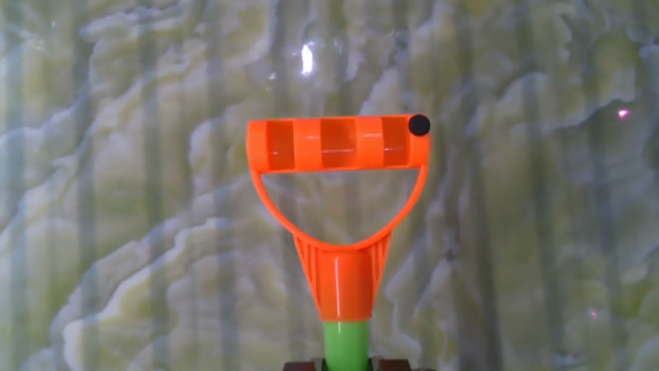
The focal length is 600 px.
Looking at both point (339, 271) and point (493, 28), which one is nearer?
point (339, 271)

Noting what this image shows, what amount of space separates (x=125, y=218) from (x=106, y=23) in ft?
0.40

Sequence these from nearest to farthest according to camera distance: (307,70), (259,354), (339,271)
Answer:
(339,271), (259,354), (307,70)

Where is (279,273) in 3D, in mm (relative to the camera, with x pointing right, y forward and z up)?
(-31, 369, -54)

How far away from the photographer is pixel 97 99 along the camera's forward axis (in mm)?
381

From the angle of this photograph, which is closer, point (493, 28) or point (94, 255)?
point (94, 255)

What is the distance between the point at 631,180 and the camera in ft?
1.25

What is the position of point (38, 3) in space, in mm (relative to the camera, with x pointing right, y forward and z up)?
(-179, 388, 112)

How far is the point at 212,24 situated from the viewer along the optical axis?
1.275 feet

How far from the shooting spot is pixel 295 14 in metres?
0.39

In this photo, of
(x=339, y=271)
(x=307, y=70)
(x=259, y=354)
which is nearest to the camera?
(x=339, y=271)

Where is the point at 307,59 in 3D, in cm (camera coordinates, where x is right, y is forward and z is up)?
(-1.4, 38.7, 8.0)

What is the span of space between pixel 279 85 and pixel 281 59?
0.02 m

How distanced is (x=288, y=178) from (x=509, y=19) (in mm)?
178

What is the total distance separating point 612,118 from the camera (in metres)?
0.39

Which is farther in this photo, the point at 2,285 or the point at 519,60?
the point at 519,60

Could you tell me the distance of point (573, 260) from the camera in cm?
37.5

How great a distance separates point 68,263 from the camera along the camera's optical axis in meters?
0.37

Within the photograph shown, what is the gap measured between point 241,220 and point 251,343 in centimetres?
7.4

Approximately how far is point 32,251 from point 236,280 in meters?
0.12

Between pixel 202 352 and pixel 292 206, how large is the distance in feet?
0.33

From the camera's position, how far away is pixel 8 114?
0.38 metres

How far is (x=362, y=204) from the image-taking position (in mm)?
376
